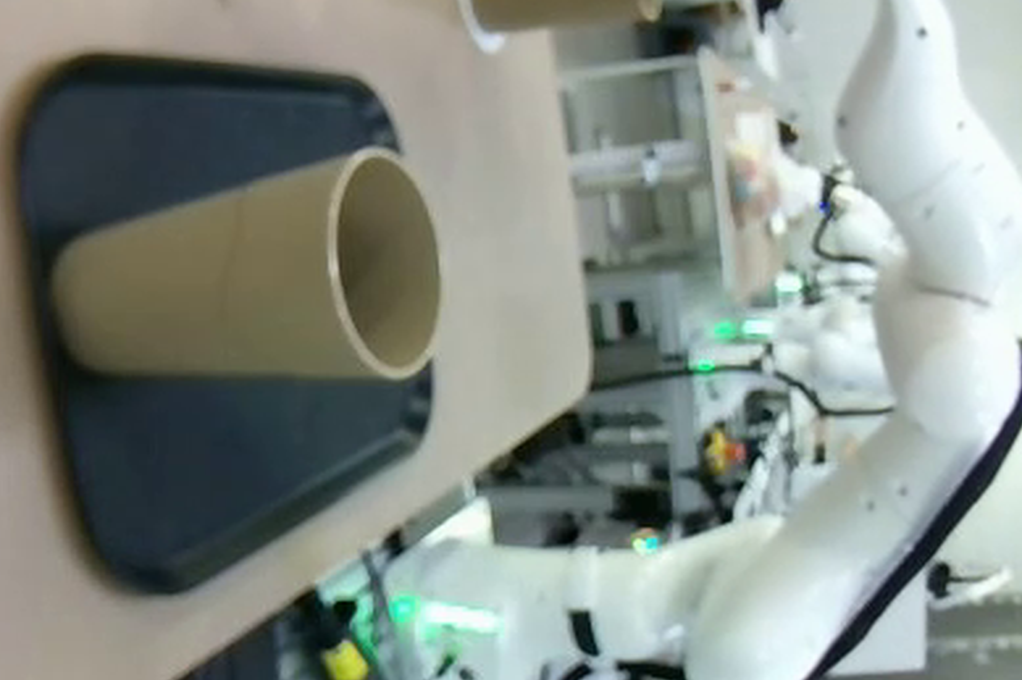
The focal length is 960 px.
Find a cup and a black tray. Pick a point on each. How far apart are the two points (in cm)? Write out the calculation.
Cup: pixel (300, 274), depth ≈ 32.2 cm
Black tray: pixel (195, 471), depth ≈ 48.7 cm
Offset in the image plane ≈ 10.6 cm
Depth offset = 48.7 - 32.2 = 16.5 cm
Distance = √(offset in the image plane² + depth offset²) = √(10.6² + 16.5²) = 19.6 cm
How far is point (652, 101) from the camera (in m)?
4.320
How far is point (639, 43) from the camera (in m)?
4.713
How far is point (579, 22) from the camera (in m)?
0.785
